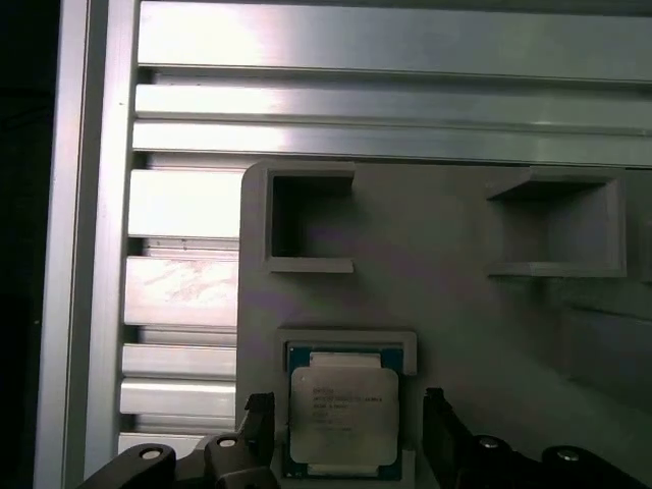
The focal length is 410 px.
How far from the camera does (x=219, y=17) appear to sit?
7.42 inches

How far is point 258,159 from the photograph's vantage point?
0.613ft

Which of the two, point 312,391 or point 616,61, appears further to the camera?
point 616,61

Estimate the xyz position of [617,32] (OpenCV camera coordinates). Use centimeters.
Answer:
(13.7, -10.1, 18.7)

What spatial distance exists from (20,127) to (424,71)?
1205 mm

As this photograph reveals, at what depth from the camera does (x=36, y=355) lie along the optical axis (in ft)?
3.331

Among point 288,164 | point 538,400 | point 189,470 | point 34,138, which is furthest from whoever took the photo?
point 34,138

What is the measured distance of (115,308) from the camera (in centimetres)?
18.3

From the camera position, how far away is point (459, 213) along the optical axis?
17.7 cm

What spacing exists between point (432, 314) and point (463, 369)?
27 millimetres

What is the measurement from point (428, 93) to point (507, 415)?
0.487 feet

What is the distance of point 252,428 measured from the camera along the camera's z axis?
4.81 inches

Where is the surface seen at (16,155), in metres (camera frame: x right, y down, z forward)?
(-0.791, -0.241, 1.029)

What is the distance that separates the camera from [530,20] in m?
0.187

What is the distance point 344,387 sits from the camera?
160 millimetres

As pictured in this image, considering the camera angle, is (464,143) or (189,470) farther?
(464,143)

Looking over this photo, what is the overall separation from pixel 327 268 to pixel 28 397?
1.217m

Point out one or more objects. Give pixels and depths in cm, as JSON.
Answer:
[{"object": "cpu", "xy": [340, 413], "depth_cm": 15.9}]
